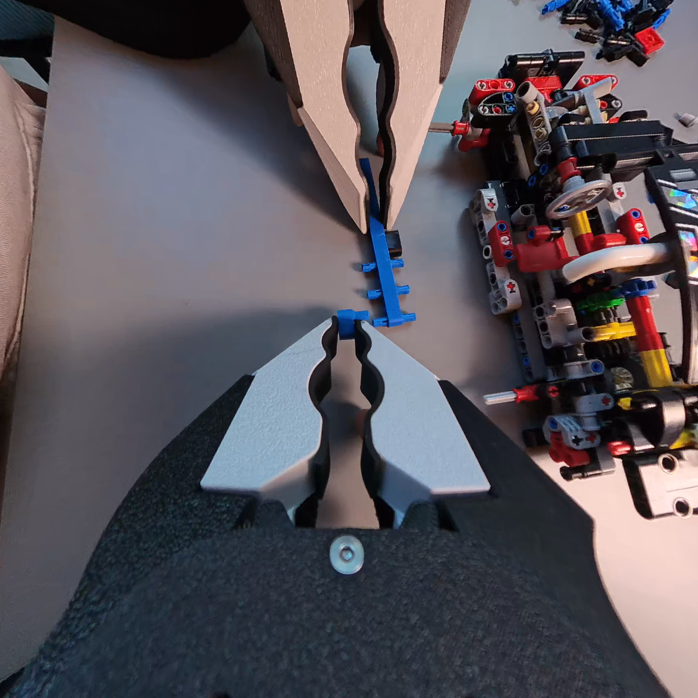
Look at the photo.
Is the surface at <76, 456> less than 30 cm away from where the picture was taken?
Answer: Yes
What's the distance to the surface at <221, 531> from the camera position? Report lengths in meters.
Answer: 0.06 m
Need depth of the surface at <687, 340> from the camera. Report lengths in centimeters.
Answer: 11 cm
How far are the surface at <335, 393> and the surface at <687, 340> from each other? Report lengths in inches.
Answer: 6 in
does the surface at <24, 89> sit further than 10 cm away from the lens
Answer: Yes
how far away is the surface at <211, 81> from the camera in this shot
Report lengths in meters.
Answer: 0.18 m
